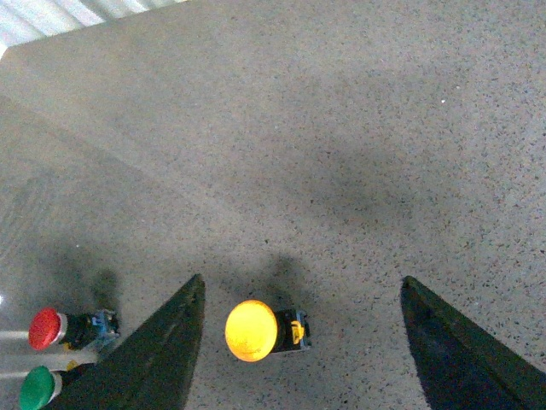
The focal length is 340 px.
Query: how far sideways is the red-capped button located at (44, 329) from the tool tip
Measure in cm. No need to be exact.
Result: 23 cm to the left.
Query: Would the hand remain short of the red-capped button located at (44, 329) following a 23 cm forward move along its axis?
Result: Nope.
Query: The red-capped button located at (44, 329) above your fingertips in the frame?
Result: Nope.
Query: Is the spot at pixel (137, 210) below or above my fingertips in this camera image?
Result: Above.
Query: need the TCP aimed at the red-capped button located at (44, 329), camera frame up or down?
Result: Down.
